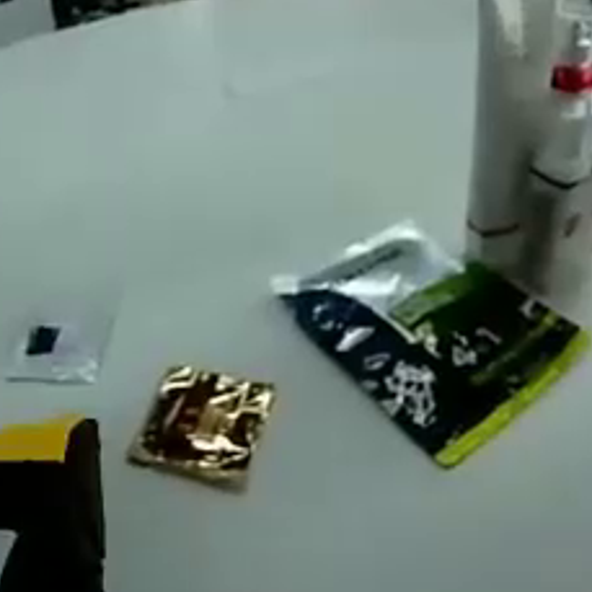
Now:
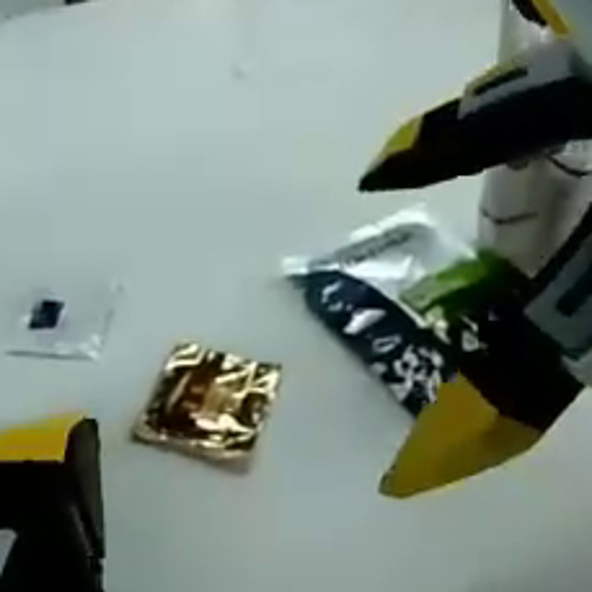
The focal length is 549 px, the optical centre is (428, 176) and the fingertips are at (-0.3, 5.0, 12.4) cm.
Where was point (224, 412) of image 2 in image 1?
[218, 432]
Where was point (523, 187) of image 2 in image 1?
[506, 199]
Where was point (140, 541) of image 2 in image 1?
[138, 558]
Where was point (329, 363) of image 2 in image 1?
[320, 381]
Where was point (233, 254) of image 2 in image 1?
[224, 276]
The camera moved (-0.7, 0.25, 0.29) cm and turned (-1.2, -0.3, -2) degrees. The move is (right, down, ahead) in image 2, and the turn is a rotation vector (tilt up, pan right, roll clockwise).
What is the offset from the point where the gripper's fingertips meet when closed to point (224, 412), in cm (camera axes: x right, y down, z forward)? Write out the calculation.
In image 1: (218, 432)
Lens distortion: too large to triangulate
Depth by eye ≈ 23.3 cm
Right of the camera ≈ -9.8 cm
Down from the camera ≈ 11.3 cm
Offset = (right, down, depth) − fingertips = (-9.8, 11.3, 23.3) − (-0.3, 5.0, 12.4) = (-9.5, 6.3, 10.9) cm
Between the fingers? no
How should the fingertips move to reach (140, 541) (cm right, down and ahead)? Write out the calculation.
In image 1: (138, 558)
Lens distortion: too large to triangulate
Depth by eye ≈ 16.8 cm
Right of the camera ≈ -12.0 cm
Down from the camera ≈ 15.3 cm
Offset = (right, down, depth) − fingertips = (-12.0, 15.3, 16.8) − (-0.3, 5.0, 12.4) = (-11.7, 10.3, 4.4) cm
Between the fingers? no
